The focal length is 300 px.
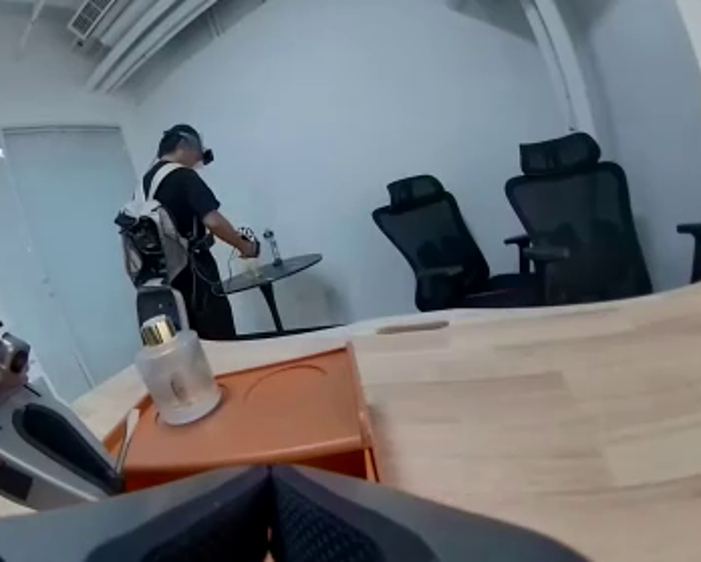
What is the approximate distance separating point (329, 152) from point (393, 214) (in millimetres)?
736

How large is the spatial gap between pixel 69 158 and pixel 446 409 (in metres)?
2.804

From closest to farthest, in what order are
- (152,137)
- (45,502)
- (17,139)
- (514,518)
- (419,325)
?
(45,502) < (514,518) < (419,325) < (17,139) < (152,137)

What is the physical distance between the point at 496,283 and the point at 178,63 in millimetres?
2889

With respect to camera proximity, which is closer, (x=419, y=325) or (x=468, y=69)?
(x=419, y=325)

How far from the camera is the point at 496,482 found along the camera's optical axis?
20.0cm

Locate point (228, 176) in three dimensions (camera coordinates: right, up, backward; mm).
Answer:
(-926, 856, -2227)

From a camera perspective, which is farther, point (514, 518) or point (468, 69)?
point (468, 69)

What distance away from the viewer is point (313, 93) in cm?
193.1

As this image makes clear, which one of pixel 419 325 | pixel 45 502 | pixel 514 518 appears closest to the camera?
pixel 45 502

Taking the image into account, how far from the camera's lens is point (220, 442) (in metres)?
0.202

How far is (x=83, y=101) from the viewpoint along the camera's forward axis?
1.734 meters

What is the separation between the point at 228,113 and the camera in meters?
2.095

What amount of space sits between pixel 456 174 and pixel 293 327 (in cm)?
165.6

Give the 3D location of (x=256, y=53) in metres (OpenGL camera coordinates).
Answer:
(-0.589, 1.704, -1.925)

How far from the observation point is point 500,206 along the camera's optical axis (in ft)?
6.056

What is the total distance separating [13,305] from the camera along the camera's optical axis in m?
1.163

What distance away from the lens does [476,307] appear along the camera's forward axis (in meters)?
1.326

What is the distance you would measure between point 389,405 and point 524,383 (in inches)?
5.78

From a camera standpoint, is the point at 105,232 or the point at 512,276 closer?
the point at 512,276

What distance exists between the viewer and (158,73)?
2.127 metres

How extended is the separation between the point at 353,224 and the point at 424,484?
6.535 feet

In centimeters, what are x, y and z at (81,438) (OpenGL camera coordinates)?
(-18.9, -11.3, -14.4)
